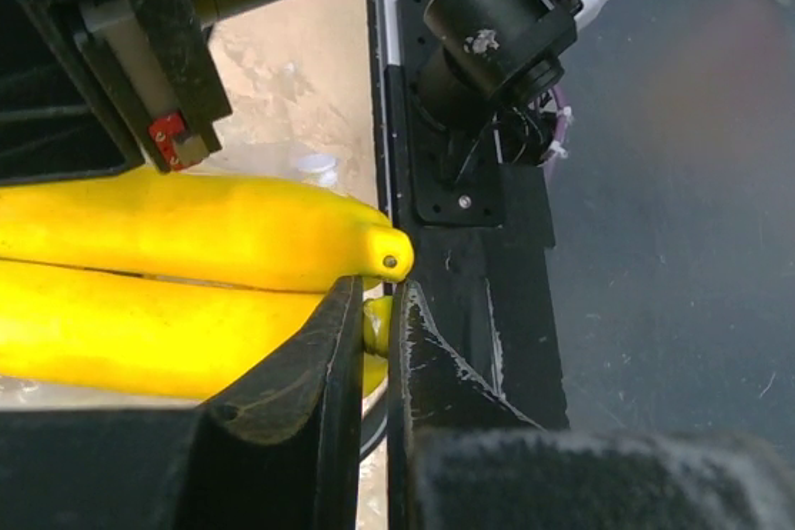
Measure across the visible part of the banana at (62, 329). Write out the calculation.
Real size ≈ 3.2 cm
Edge pixels: (57, 382), (69, 268)
Size in the image = sqrt((69 - 57)^2 + (382 - 268)^2) = 115 px
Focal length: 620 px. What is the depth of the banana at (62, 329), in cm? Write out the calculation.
Depth = focal length * real size / size in the image = 620 * 3.2 / 115 = 17.3 cm
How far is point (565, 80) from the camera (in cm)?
53.4
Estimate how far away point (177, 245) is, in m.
0.17
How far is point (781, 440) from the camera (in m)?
0.47
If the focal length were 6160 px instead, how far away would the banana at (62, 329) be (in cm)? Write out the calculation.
Depth = focal length * real size / size in the image = 6160 * 3.2 / 115 = 171.4 cm
